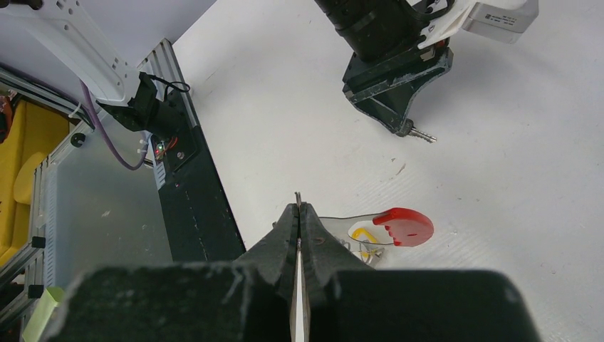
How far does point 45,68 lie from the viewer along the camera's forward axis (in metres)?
0.717

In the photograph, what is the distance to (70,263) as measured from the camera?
64.7 centimetres

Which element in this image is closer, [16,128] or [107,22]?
[107,22]

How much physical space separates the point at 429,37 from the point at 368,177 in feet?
0.586

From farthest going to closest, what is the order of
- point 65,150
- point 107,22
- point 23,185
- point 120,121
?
point 23,185 → point 65,150 → point 107,22 → point 120,121

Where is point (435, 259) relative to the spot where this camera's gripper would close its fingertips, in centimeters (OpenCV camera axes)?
(13.7, 7.0, 16.3)

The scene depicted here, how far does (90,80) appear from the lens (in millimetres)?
448

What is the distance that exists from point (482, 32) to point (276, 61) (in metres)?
0.369

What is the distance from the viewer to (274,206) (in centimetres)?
43.4

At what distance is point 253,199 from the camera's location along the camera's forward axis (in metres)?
0.458

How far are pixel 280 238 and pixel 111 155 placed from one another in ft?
2.488

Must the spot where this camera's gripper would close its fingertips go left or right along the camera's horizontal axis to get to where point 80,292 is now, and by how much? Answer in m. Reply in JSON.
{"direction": "left", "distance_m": 0.022}

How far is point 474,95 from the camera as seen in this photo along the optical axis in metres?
0.350

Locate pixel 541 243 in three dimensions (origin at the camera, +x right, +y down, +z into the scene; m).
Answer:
(0.217, 0.063, 0.276)

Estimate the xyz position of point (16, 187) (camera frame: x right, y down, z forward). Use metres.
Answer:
(-1.918, 0.094, 2.040)

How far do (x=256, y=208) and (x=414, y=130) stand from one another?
24.1 cm

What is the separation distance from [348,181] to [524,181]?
0.184 meters

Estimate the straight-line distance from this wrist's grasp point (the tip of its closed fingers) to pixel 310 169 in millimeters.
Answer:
278

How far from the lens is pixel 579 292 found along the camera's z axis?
25.3 cm

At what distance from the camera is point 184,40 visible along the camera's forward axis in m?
0.722

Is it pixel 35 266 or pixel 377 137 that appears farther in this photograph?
pixel 35 266

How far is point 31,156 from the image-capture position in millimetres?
2090

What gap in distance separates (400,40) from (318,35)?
11.02 inches

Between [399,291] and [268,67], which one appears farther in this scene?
[268,67]

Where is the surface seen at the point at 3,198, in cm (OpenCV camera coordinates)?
(-198.0, 16.4, 202.2)

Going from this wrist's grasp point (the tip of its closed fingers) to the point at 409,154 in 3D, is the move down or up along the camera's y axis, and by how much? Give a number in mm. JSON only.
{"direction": "up", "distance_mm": 40}

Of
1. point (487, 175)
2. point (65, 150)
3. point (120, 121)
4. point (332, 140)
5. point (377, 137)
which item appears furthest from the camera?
point (65, 150)
